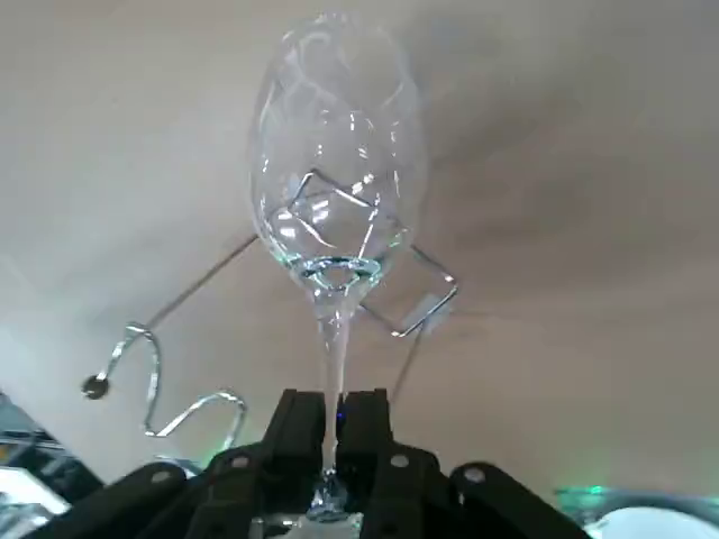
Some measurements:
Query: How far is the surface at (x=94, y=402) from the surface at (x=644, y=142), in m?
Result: Around 1.306m.
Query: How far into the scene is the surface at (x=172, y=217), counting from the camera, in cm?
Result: Roughly 57.1cm from the viewpoint.
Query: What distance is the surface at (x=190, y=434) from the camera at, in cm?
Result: Around 99.8cm.
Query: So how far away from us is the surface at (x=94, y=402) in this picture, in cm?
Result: It's about 113.9cm away.
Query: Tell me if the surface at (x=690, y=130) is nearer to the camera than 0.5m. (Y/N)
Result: Y
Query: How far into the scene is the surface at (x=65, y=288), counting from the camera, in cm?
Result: The camera is 81.2cm from the surface at (x=65, y=288).
